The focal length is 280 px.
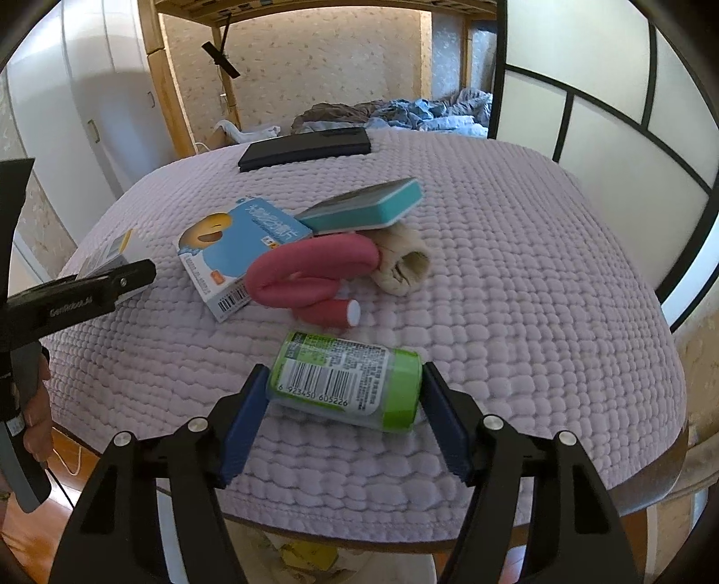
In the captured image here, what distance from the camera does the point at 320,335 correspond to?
4.60 inches

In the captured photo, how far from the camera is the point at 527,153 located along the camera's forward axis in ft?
0.92

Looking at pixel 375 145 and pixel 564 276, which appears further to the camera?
pixel 375 145

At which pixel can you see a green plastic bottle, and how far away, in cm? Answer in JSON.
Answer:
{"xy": [346, 382], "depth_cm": 10.1}

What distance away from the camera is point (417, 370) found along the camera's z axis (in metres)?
0.10

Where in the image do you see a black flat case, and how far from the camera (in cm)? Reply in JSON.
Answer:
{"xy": [306, 146], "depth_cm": 27.2}

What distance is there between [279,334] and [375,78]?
2.45m

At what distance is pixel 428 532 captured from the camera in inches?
3.18

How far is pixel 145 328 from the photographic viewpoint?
0.15 metres

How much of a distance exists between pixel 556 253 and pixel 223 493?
257 mm

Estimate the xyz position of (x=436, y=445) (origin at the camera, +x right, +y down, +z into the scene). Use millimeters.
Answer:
(39, 60, 103)

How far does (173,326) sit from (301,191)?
0.511ft

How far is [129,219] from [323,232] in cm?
28.4

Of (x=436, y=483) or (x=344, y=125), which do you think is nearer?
(x=436, y=483)

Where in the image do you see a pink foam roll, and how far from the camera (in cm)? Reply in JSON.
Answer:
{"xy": [310, 279], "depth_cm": 13.0}

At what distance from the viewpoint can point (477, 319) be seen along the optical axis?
139 mm

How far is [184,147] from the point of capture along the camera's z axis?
2.595ft

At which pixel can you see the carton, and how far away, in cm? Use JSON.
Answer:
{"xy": [110, 252], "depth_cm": 14.4}

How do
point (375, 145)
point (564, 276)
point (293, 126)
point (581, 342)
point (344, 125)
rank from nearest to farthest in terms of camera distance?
point (581, 342) → point (564, 276) → point (375, 145) → point (344, 125) → point (293, 126)

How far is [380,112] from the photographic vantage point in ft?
4.82

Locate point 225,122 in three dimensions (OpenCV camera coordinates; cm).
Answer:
(-71.6, -108.1, 129.1)

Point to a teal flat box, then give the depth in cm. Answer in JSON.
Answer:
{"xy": [364, 207], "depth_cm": 12.8}
